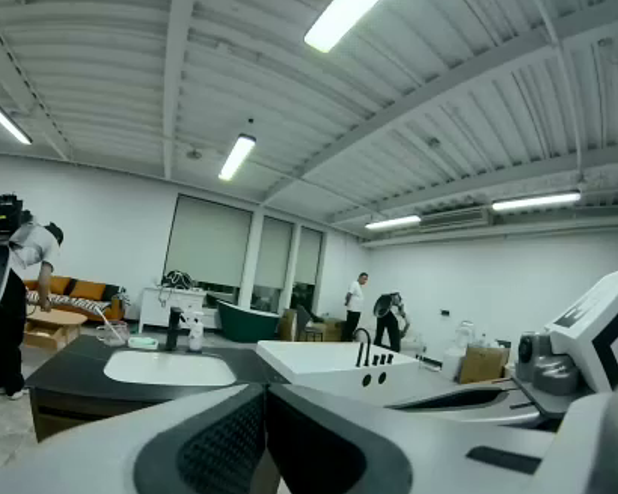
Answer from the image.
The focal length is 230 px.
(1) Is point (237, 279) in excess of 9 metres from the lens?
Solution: no
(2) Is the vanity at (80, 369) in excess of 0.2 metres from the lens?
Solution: yes
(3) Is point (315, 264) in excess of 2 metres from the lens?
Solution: yes
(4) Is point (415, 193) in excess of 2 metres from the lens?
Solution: yes
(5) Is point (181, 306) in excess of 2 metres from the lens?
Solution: yes
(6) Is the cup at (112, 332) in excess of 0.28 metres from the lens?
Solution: yes
